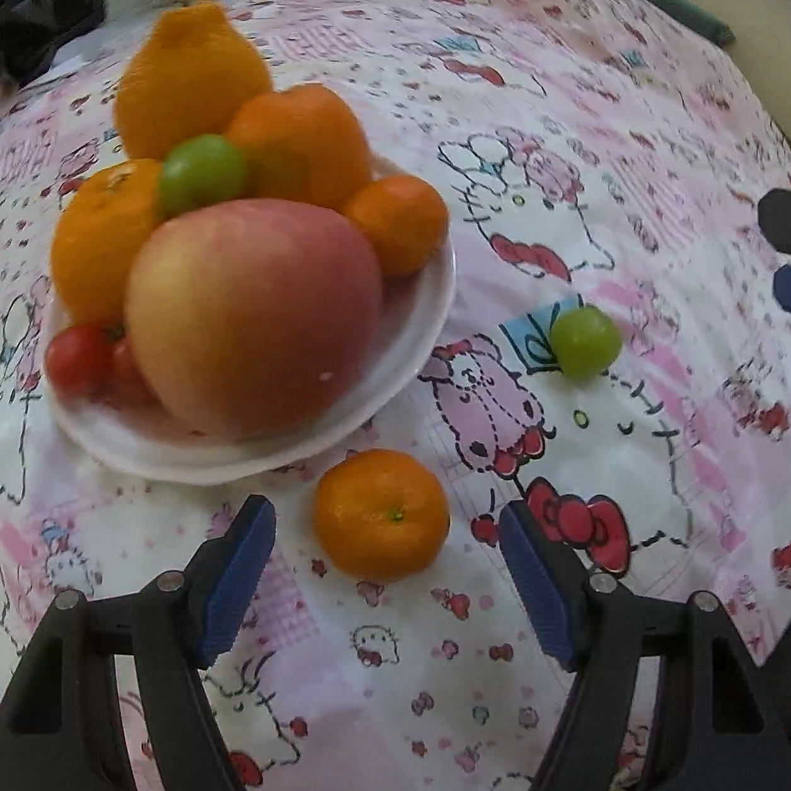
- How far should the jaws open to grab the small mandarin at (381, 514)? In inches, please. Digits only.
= 1.7
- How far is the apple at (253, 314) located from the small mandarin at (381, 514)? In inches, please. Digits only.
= 2.6
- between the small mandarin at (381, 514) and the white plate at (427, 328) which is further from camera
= white plate
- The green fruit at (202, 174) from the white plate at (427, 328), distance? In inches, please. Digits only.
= 3.8
